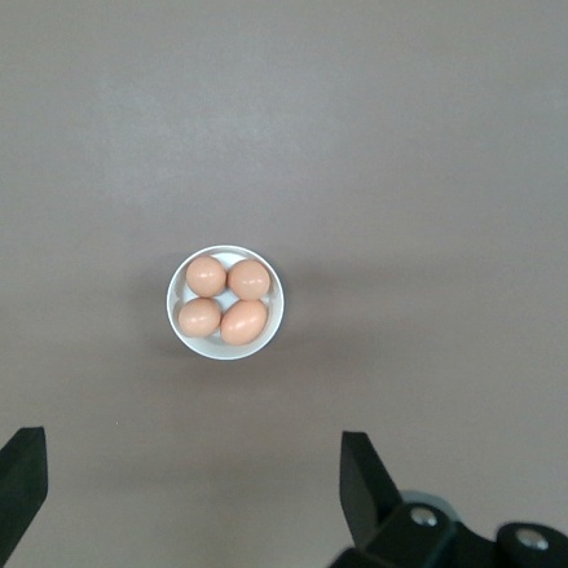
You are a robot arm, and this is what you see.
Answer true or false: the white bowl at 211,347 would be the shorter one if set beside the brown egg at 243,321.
false

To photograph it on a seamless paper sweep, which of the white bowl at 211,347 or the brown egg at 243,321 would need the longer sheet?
the white bowl

